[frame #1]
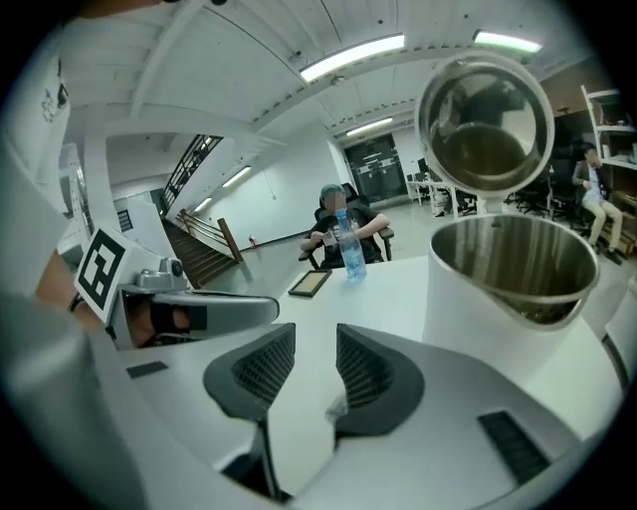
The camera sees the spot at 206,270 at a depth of 3.2 meters.
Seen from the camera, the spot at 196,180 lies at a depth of 3.2 meters.
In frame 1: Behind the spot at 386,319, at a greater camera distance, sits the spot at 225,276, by 2.8 meters.
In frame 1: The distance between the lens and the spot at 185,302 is 0.1 meters.
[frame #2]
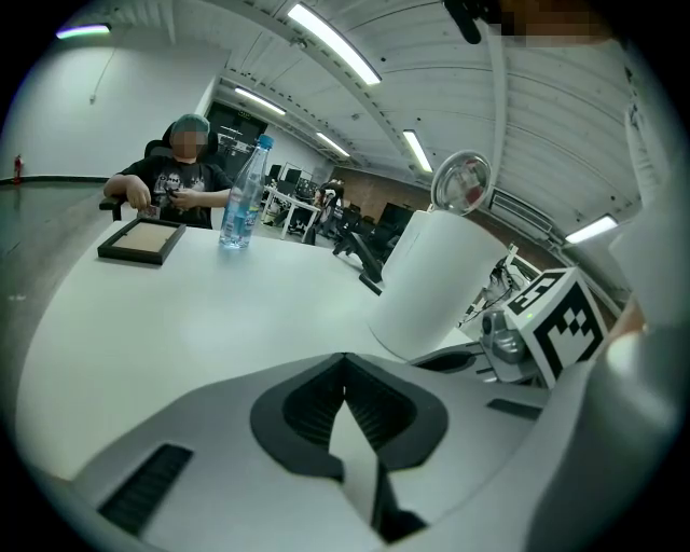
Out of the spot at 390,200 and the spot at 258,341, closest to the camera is the spot at 258,341.
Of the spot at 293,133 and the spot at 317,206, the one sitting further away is the spot at 293,133.
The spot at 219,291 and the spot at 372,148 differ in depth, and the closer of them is the spot at 219,291.
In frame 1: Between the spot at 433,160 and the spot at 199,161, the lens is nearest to the spot at 433,160.
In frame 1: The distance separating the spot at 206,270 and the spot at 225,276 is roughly 0.6 meters.
